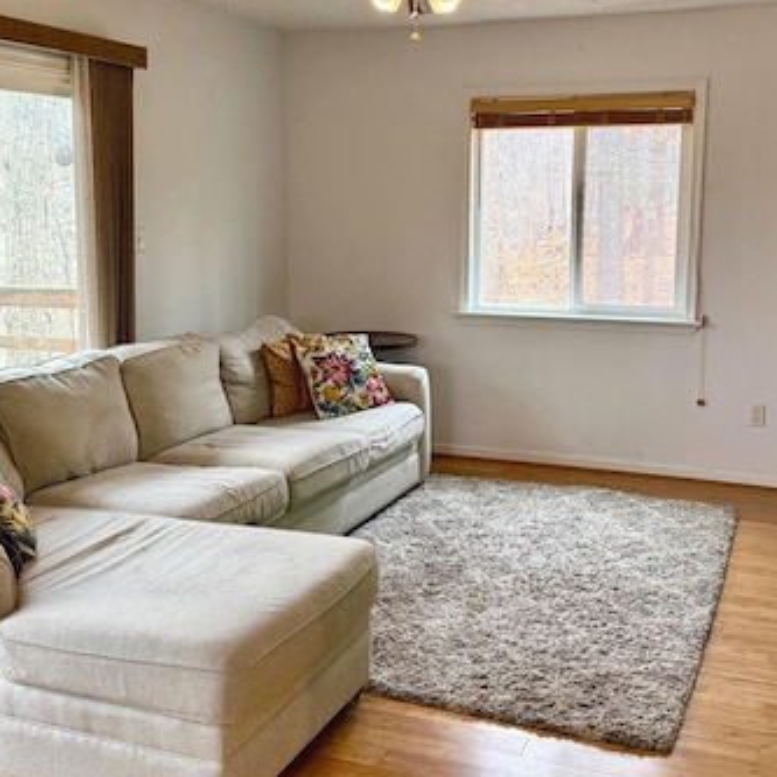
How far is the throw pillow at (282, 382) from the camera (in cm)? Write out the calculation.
Opposite edges: (277, 339), (292, 416)
Physical size ≈ 36.9 cm
Apparent size = √((292 − 277)² + (416 − 339)²) = 78 px
Focal length ≈ 980 px
Depth = focal length × physical size / apparent size = 980 × 36.9 / 78 = 463.6 cm
